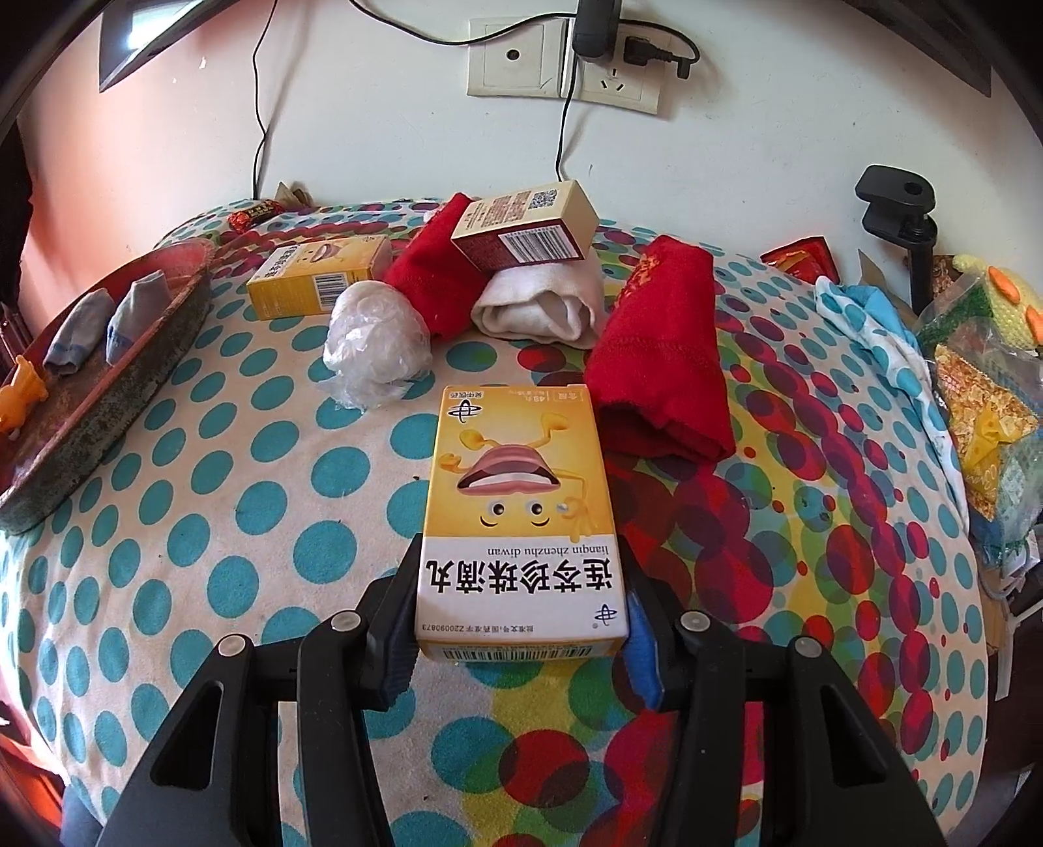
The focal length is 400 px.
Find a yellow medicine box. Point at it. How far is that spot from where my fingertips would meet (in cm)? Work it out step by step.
Where the fingertips would meet: pixel (523, 553), depth ~ 12.9 cm
Yellow medicine box: pixel (519, 496), depth ~ 10.6 cm
Forward = object depth - fingertip depth = 10.6 - 12.9 = -2.3 cm
Right of the fingertips ~ -0.1 cm
Down from the fingertips ~ -2.2 cm
Total distance = sqrt(forward**2 + right**2 + down**2) = sqrt((-2.3)**2 + (-0.1)**2 + (-2.2)**2) = 3.2 cm
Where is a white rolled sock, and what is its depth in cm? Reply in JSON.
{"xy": [542, 303], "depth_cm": 17.6}
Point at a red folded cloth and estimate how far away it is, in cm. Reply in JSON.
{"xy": [659, 365], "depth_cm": 13.3}
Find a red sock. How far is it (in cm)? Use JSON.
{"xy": [437, 274], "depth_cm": 18.0}
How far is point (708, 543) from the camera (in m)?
0.133
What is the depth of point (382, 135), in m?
0.298
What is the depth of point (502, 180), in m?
0.326
